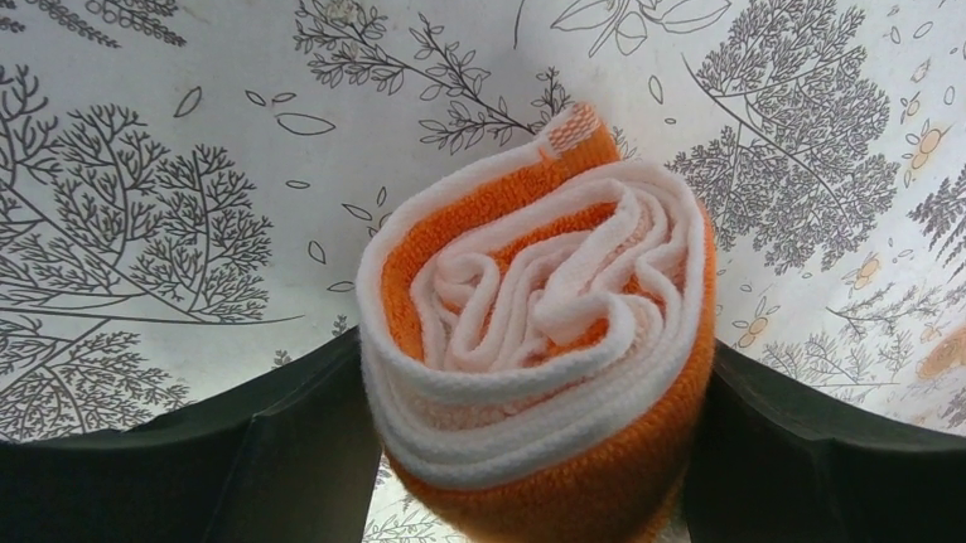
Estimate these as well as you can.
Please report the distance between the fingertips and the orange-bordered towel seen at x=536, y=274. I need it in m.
Around 0.041 m.
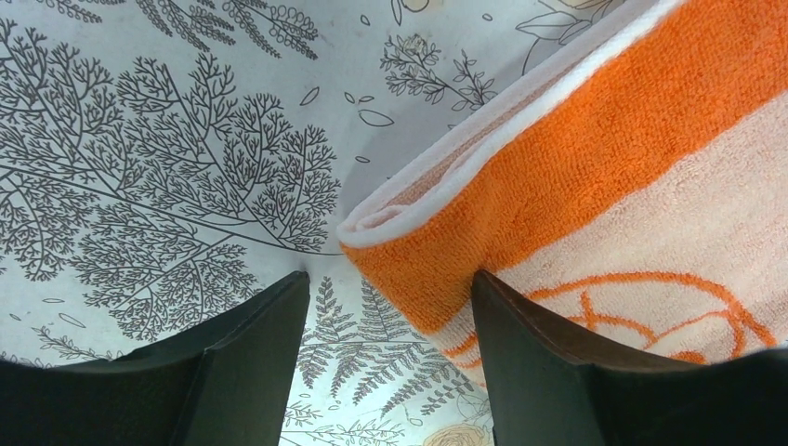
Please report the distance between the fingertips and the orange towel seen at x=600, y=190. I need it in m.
Around 0.080 m.
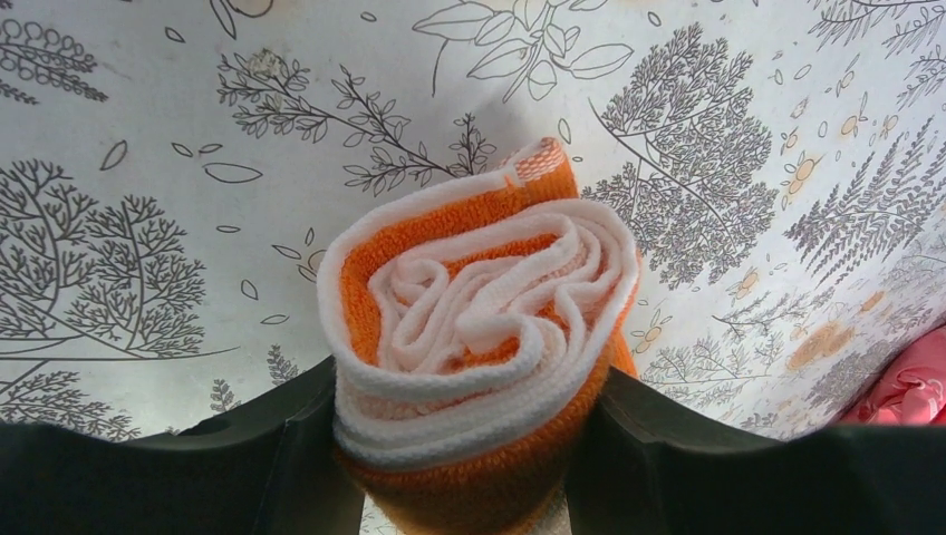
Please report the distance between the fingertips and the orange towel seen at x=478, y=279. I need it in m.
Around 0.050 m.
